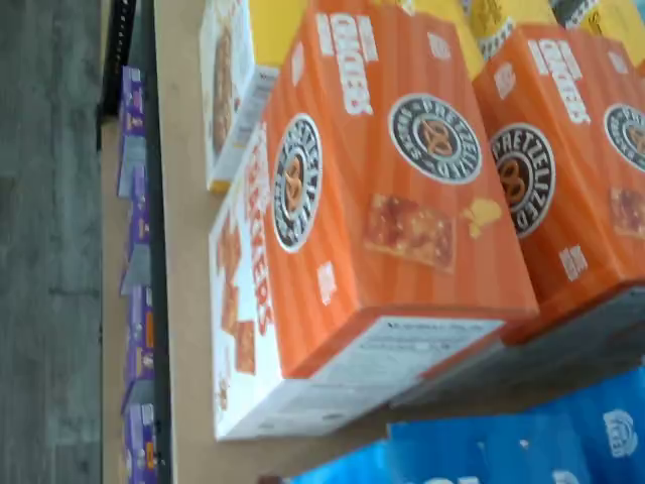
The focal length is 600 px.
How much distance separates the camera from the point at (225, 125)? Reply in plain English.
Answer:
Looks like 39.0cm.
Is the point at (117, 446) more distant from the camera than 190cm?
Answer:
No.
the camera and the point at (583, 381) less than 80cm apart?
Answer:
Yes.
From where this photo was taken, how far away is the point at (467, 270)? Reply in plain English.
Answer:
Looks like 20.9cm.
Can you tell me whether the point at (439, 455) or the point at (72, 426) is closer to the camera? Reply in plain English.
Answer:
That's the point at (439, 455).
